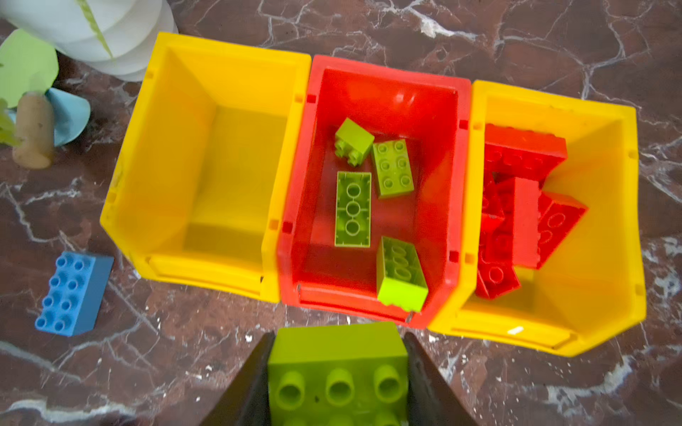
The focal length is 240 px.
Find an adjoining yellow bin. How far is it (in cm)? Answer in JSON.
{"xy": [193, 210], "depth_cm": 23.8}
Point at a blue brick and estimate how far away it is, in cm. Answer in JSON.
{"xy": [72, 300], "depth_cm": 20.9}
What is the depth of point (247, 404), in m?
0.064
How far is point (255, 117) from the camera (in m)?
0.253
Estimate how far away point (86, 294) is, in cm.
21.3
